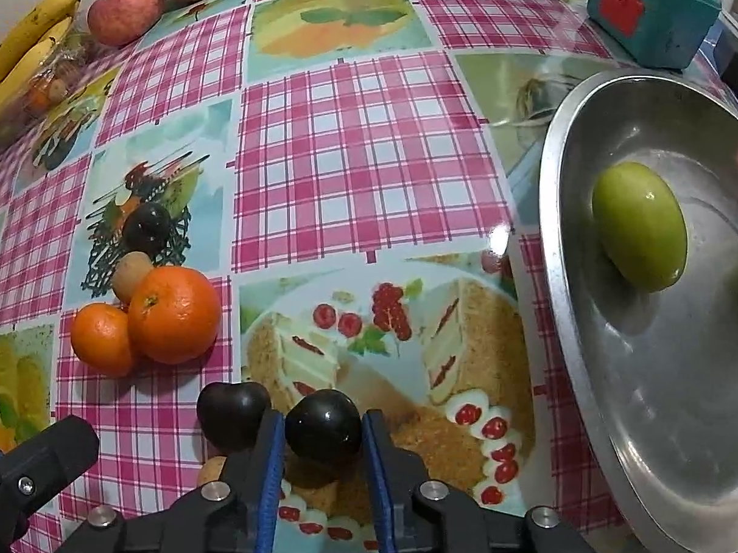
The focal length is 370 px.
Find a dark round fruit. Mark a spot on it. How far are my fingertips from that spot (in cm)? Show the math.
Where the fingertips would meet: at (321, 428), depth: about 12.9 cm
Dark round fruit: at (321, 427), depth: about 11.4 cm
Forward = object depth - fingertip depth = 11.4 - 12.9 = -1.5 cm
Right of the fingertips: about 0.0 cm
Down from the fingertips: about -0.5 cm
Total distance = sqrt(forward^2 + right^2 + down^2) = sqrt((-1.5)^2 + 0.0^2 + (-0.5)^2) = 1.6 cm
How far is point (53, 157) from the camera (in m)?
0.235
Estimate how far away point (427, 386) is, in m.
0.132
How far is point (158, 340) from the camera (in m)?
0.132
